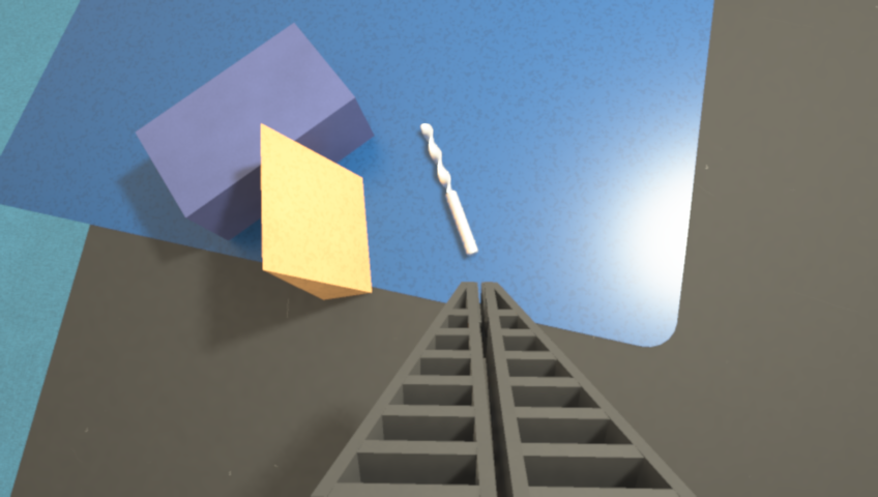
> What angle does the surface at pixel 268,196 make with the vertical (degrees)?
roughly 21 degrees
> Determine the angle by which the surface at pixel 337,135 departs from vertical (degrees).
roughly 0 degrees
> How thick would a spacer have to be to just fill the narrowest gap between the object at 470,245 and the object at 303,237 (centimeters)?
roughly 4.0 cm
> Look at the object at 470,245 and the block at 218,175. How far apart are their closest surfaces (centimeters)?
roughly 2.7 cm
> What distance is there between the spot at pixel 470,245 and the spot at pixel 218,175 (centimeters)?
roughly 12.7 cm
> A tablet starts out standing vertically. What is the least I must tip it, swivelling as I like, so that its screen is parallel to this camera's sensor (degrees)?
roughly 72 degrees
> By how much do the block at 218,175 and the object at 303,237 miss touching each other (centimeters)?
roughly 0.4 cm
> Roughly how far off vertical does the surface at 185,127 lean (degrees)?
roughly 90 degrees
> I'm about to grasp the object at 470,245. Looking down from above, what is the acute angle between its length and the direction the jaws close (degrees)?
roughly 71 degrees
